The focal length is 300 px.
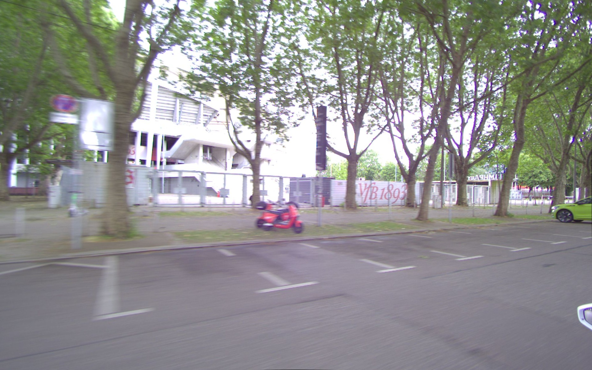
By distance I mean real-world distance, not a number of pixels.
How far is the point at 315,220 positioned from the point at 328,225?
1.85m

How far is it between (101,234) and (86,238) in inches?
13.0

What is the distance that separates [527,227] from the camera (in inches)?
530

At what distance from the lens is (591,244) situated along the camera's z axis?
897cm

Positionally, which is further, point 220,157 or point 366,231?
point 220,157

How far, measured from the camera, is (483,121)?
3076cm

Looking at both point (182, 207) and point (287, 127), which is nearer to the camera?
point (182, 207)

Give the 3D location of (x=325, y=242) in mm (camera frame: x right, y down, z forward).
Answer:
(795, 1578, 9004)

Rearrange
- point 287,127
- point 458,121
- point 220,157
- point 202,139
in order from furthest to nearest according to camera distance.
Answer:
1. point 220,157
2. point 202,139
3. point 458,121
4. point 287,127

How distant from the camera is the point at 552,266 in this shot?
6.25 meters

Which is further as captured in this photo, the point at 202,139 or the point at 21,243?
the point at 202,139

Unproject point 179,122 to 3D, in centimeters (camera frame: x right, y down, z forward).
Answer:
(-2951, -1551, 7577)

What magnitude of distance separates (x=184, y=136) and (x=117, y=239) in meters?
53.7

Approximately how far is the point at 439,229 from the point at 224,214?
10198 millimetres

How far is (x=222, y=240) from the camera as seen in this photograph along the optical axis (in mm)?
8904

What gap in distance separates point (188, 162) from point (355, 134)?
49547mm

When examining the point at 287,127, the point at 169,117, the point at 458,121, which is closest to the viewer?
the point at 287,127

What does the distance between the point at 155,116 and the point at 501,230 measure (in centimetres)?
7672

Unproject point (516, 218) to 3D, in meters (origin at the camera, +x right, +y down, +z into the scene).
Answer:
(12.80, 1.77, 17.82)

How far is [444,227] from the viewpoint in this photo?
13.4 m

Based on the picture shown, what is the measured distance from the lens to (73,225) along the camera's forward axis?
11.0 metres

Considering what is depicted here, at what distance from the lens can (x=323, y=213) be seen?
57.9ft

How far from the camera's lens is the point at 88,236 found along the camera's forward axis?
831cm
